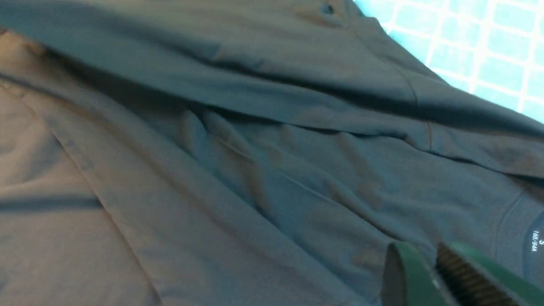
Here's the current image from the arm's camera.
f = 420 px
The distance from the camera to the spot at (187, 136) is 419 millimetres.
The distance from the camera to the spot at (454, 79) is 438 millimetres.
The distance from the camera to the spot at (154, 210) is 385 millimetres.
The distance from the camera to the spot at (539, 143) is 402 millimetres.
